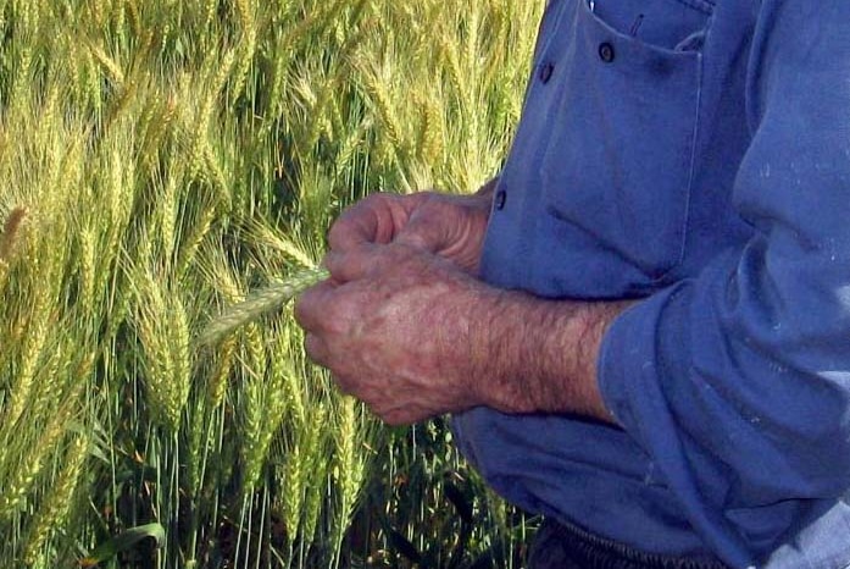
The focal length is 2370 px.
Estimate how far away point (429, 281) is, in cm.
144.5
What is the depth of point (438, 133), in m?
2.040
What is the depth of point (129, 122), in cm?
209.0
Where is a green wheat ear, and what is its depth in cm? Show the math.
Pixel: (261, 304)
Edges: (198, 340), (326, 269)
Span in the image = √((326 − 198)² + (340 − 269)²) = 146 px
Actual span ≈ 11.0 cm
Depth = focal length × actual span ÷ span in the image = 2370 × 11.0 ÷ 146 = 178.6 cm
